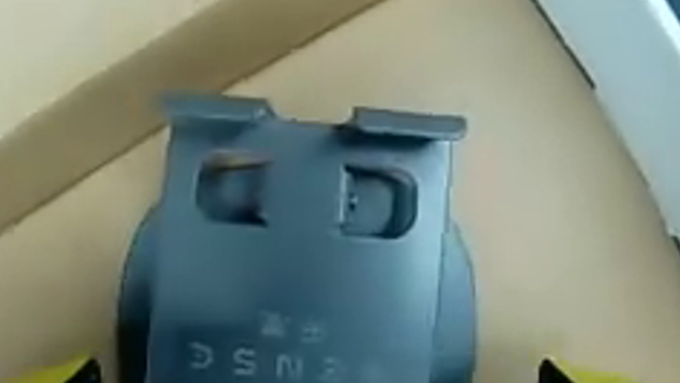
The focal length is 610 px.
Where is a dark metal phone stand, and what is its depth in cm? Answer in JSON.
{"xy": [298, 329], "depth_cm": 12.0}
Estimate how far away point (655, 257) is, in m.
0.142
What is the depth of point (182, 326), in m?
0.120
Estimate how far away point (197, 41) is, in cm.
12.0
